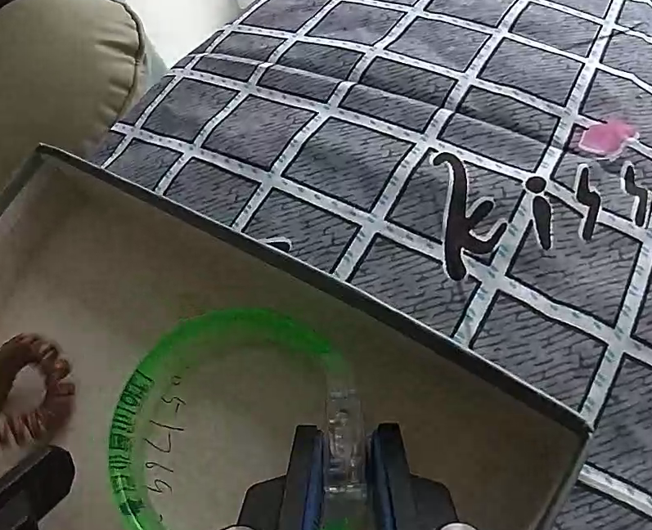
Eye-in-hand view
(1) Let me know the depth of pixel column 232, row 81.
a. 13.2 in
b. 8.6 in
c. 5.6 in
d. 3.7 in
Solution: b. 8.6 in
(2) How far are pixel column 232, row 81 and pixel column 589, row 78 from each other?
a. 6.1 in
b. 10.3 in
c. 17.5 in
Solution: a. 6.1 in
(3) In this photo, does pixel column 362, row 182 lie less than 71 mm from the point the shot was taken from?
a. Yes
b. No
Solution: b. No
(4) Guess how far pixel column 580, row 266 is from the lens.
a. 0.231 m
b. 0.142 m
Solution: b. 0.142 m
